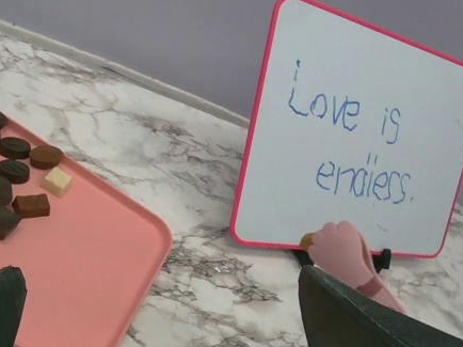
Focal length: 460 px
- If the hand sits mid-frame, which side of it, left or right, has more room to spare because of the brown square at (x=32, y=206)?
1: right 2: left
- 1
- If this image were split down the middle into two tiles, which tile would hold the brown square, left or right?
1: left 2: right
- 1
